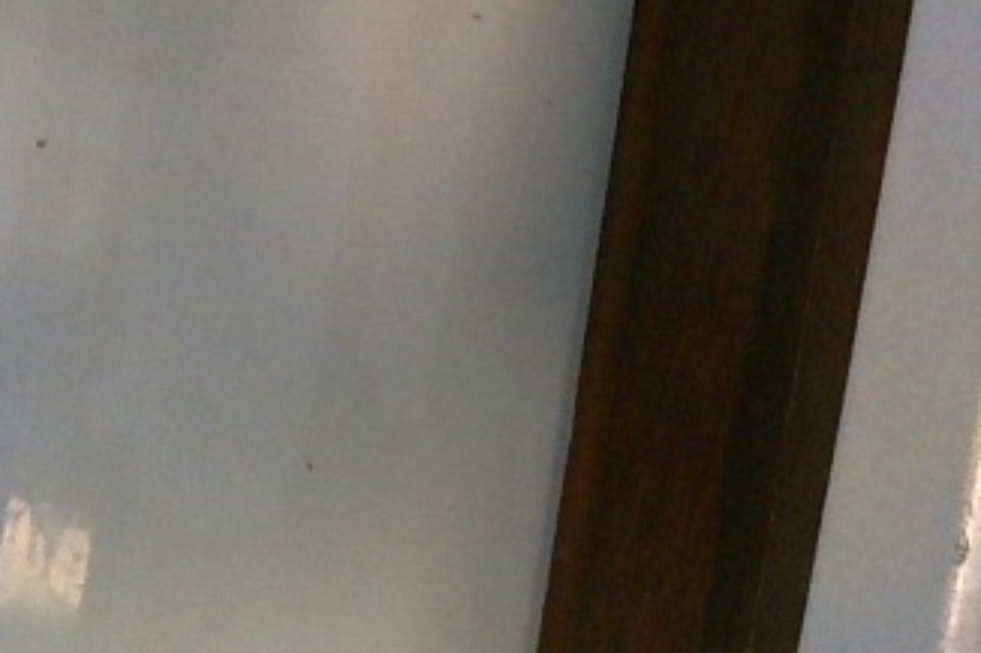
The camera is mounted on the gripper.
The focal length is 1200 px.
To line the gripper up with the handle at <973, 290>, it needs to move 3.7 centimeters to the right.
